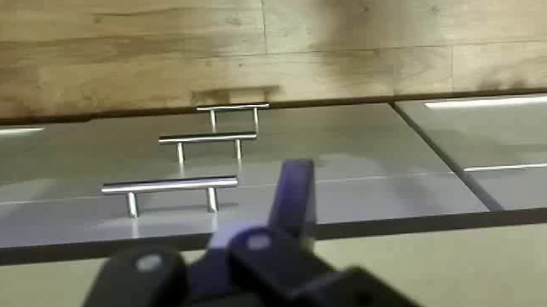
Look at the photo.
Which is nearer to the camera, would you say: the point at (x=426, y=139) or the point at (x=483, y=66)?
(A) the point at (x=426, y=139)
(B) the point at (x=483, y=66)
A

The point at (x=108, y=29) or the point at (x=523, y=211): which one is nearer the camera?
(A) the point at (x=108, y=29)
(B) the point at (x=523, y=211)
B

What is the depth value of the point at (x=113, y=174)?
(A) 4.6 ft
(B) 7.9 ft
(C) 1.6 ft
(D) 2.7 ft
D

Determine the distance from the point at (x=108, y=29) to the point at (x=426, y=139).
(A) 8.4 ft
(B) 2.7 ft
(C) 1.5 ft
(D) 4.8 ft
B

How far does the point at (x=407, y=28) lie from the point of view of this shot?
(A) 2.6 ft
(B) 4.6 ft
(C) 8.2 ft
B

The point at (x=26, y=95): more than 8 ft from the lens or not?
(A) Yes
(B) No
B

need distance the point at (x=523, y=211) to the point at (x=407, y=28)
(A) 1.9 ft
(B) 1.2 ft
(C) 3.1 ft
C

Distance between the point at (x=113, y=174) and the point at (x=26, y=95) please
(A) 3.7 ft
(B) 2.4 ft
B

